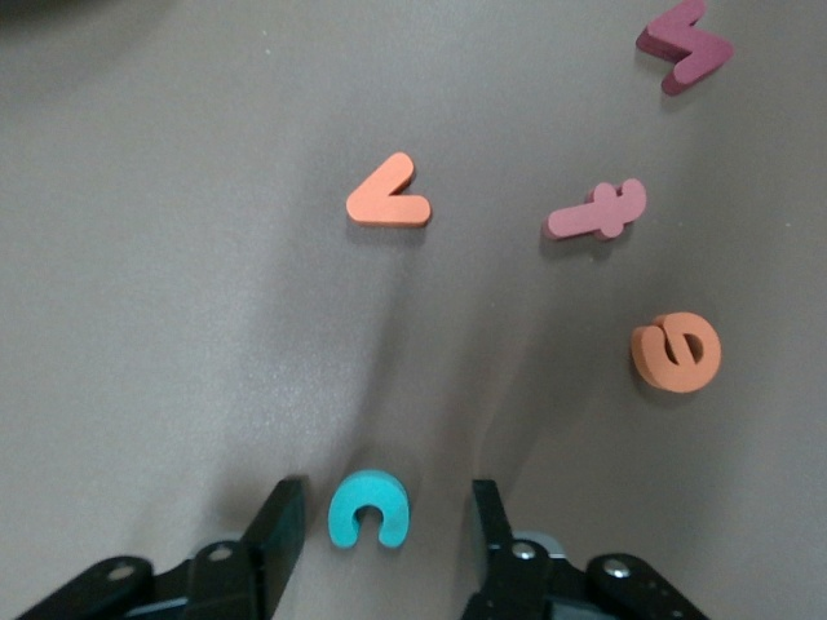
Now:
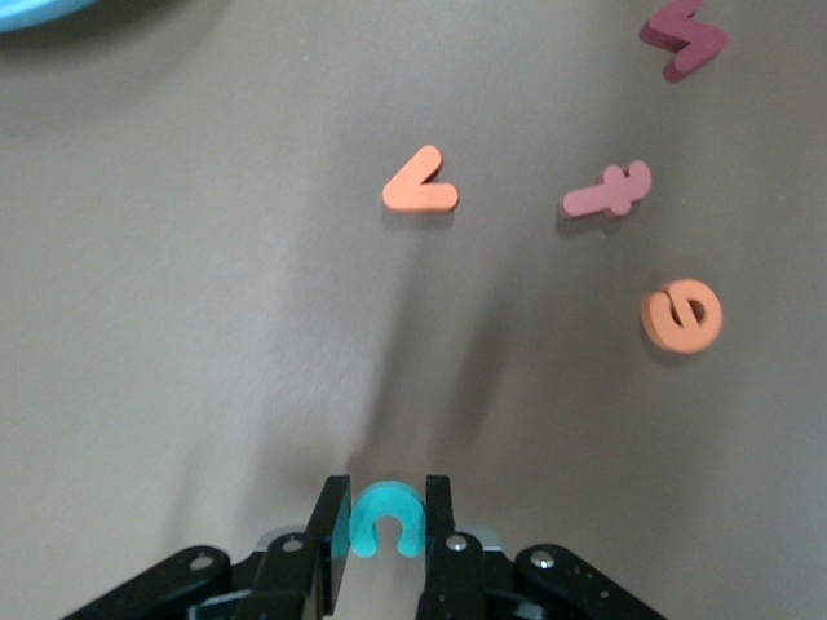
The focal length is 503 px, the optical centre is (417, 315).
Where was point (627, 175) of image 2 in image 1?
[619, 193]
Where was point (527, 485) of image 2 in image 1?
hidden
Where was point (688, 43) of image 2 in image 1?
[689, 53]
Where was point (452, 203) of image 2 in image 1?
[425, 218]
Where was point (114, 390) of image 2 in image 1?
[30, 416]
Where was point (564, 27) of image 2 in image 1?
[554, 31]
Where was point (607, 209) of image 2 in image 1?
[597, 231]
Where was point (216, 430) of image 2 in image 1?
[147, 466]
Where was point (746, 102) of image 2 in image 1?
[750, 120]
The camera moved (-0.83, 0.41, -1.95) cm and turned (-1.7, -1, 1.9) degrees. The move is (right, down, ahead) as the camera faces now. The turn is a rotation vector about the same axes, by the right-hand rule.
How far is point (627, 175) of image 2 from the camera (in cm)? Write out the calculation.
In image 1: (619, 193)
Lens distortion: small
Corrected for the turn = (619, 193) rotated by (1.7, 1, -1.9) degrees = (626, 169)
Shift in y = 169 - 175 = -6 px, too small to triangulate
Depth by eye ≈ 17.6 cm
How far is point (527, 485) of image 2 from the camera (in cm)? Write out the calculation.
In image 1: hidden, so can't triangulate
Depth by eye ≈ 17.8 cm
